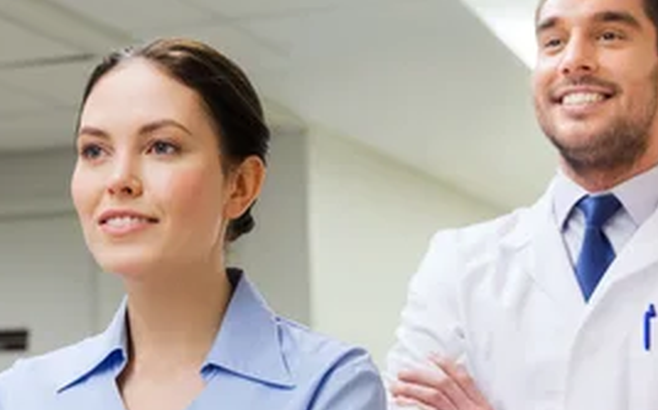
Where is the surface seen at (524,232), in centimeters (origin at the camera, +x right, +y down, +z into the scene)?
(30, 4, 223)

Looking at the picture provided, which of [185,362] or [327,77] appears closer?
[185,362]

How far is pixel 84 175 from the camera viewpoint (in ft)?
5.19

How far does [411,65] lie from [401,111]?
0.91 metres

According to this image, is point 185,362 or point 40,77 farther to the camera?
point 40,77

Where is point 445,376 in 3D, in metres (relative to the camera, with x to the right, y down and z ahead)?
(0.17, 0.25, 2.10)

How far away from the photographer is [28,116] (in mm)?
5925

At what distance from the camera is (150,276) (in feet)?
5.12

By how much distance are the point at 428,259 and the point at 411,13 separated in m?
2.55

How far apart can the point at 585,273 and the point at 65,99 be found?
386 centimetres

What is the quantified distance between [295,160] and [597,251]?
13.9 ft

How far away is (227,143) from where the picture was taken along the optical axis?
1629 mm

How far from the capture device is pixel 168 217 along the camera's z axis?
1540mm

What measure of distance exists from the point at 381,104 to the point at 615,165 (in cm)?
406

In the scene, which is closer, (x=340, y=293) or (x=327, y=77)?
(x=327, y=77)

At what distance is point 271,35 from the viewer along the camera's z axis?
16.2ft

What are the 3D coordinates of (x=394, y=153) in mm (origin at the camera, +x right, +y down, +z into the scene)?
(343, -270, 7569)

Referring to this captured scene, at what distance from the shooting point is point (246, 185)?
1.69 metres

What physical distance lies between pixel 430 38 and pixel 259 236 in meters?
1.54

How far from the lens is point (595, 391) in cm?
205

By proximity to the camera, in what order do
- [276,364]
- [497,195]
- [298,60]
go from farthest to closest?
1. [497,195]
2. [298,60]
3. [276,364]

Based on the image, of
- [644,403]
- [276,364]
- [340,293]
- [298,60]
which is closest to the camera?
[276,364]

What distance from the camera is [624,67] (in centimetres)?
204
